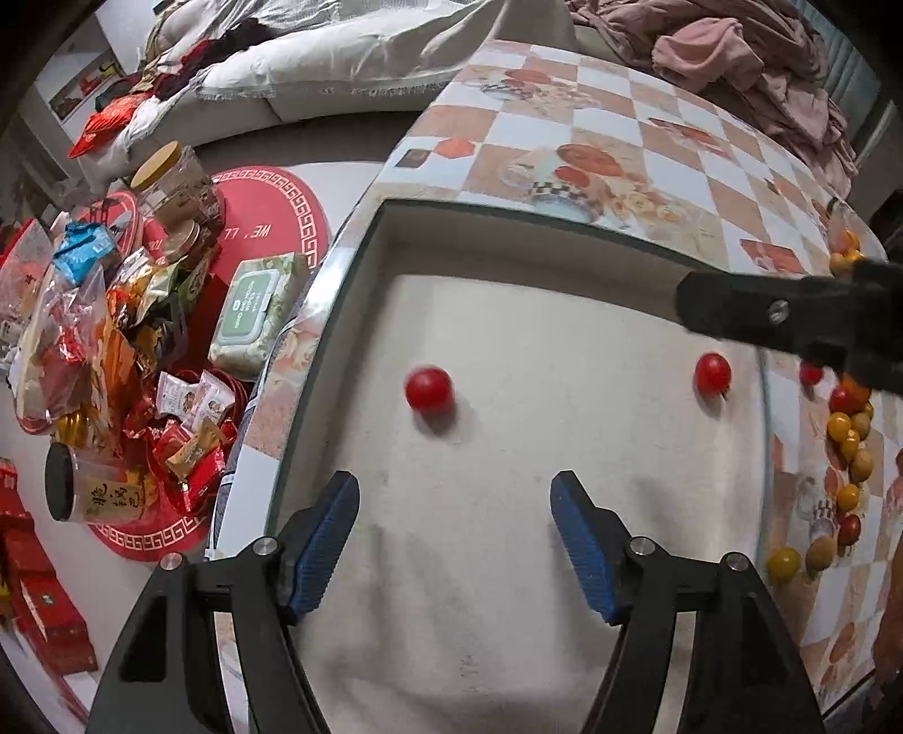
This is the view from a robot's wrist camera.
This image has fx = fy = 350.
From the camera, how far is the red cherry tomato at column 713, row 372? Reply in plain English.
That's 5.4 inches.
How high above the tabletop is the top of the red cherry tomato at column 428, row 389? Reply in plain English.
Its top is 0.9 inches up.
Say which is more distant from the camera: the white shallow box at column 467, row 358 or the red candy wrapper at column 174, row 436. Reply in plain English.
The red candy wrapper, by depth.
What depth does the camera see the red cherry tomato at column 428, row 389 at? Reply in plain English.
Roughly 5.6 inches.
